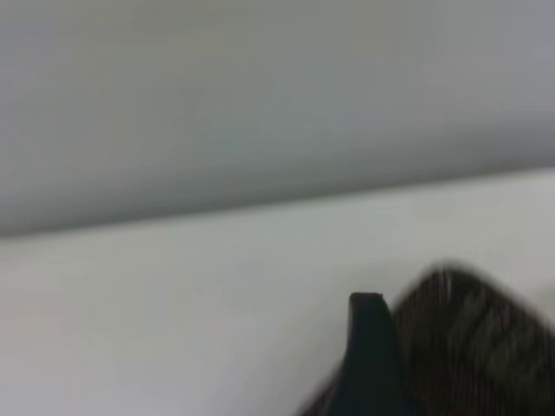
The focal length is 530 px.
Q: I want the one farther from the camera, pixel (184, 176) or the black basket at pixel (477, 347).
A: pixel (184, 176)
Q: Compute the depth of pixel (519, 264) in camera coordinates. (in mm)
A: 609 millimetres
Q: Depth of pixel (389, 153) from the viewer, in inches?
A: 27.7 inches
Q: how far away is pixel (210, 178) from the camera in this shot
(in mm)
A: 673 millimetres
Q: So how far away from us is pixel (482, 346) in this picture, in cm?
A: 51.5 centimetres
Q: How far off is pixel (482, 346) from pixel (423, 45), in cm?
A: 32.3 centimetres
